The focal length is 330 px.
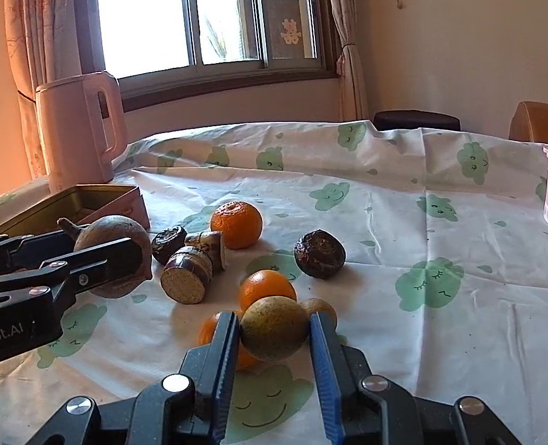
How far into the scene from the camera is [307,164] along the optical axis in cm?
44.5

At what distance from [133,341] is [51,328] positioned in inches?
4.37

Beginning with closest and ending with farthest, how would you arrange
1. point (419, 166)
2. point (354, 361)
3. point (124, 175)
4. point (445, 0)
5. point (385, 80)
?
1. point (354, 361)
2. point (419, 166)
3. point (124, 175)
4. point (445, 0)
5. point (385, 80)

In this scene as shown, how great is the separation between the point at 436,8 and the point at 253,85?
60.86 inches

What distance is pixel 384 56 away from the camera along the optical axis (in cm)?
224.8

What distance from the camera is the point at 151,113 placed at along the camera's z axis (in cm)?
132.2

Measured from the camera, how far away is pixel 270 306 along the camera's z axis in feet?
0.39

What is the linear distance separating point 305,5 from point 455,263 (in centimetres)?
241.6

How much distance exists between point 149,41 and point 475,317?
5.363ft

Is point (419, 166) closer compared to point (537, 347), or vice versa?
point (537, 347)

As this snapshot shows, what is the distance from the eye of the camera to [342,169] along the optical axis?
0.42 meters

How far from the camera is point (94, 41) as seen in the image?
103.7 cm

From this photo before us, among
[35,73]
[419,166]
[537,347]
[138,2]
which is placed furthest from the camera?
[138,2]

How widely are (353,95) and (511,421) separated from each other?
7.907ft

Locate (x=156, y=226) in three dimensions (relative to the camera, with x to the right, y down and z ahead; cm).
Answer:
(-13.1, 0.4, 35.0)

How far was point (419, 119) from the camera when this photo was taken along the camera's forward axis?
6.144 ft

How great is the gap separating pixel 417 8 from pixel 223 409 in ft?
8.87

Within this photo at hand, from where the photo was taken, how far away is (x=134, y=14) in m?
1.20

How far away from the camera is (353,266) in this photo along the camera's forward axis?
24.5 cm

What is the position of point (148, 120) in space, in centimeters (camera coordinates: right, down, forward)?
(-55.1, -45.8, 132.1)

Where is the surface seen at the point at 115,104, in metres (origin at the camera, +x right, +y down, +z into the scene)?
(-0.273, -0.208, 0.492)

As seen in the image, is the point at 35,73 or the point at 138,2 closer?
the point at 35,73

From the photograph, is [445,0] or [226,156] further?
[445,0]
